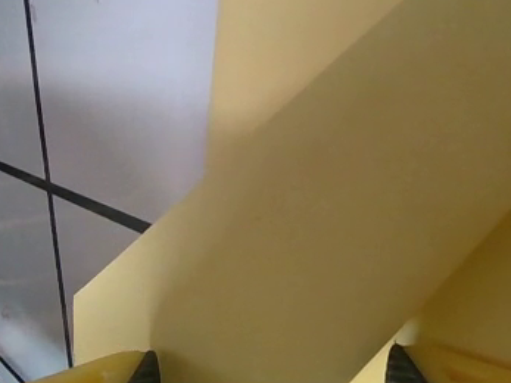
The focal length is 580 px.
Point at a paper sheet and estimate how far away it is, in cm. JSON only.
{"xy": [273, 282], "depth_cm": 8.6}
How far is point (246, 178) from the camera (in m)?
0.087
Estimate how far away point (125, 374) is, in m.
0.080
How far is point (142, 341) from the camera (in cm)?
9.9
